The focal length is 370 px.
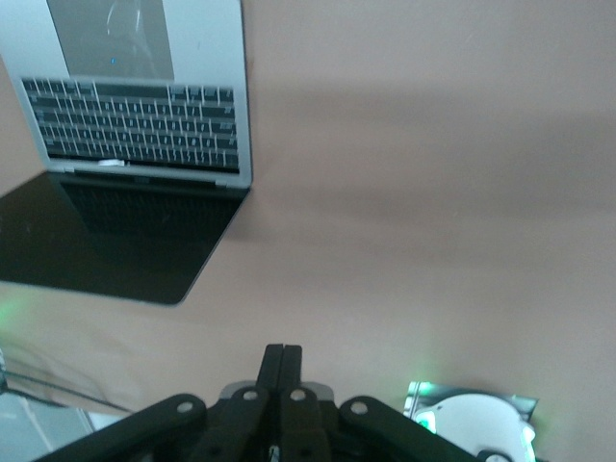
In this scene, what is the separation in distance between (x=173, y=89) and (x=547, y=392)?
26.85 inches

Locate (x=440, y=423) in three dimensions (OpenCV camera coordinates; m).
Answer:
(0.204, 0.301, 0.581)

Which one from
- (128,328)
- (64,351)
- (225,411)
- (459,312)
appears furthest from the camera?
(64,351)

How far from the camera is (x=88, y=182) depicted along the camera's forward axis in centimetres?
49.7

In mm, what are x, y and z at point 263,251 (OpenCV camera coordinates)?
(-67, 27, 529)

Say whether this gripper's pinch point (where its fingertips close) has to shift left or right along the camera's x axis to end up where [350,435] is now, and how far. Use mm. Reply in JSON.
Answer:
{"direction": "right", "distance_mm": 22}

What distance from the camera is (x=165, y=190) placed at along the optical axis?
1.592 ft

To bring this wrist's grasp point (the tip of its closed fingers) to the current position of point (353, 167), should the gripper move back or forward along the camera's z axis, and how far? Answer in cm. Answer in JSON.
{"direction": "forward", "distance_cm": 28.1}

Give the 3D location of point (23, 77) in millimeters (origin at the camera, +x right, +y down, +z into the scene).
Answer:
(-351, -190, 452)

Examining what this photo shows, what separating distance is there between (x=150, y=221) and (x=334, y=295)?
271 millimetres

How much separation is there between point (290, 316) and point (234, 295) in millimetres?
92

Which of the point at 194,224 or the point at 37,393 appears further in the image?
the point at 37,393

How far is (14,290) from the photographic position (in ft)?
2.179

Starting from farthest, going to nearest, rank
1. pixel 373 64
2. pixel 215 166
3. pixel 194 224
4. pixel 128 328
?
1. pixel 128 328
2. pixel 215 166
3. pixel 194 224
4. pixel 373 64

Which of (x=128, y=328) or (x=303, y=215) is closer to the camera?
(x=303, y=215)

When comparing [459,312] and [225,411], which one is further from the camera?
[459,312]

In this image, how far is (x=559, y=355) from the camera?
53.2 centimetres

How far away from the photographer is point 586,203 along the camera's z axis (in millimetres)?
420

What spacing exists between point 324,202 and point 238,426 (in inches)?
15.34

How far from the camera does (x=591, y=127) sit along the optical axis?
38.2cm

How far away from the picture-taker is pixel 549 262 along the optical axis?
0.463 meters

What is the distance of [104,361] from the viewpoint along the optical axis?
72.7cm

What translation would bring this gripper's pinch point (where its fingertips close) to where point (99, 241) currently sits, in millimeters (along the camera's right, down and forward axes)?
(-210, -51, 224)

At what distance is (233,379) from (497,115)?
0.600 metres

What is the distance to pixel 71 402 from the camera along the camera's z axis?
829mm

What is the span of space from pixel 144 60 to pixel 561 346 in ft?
2.161

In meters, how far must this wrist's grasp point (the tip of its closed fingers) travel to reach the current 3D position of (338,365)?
0.487
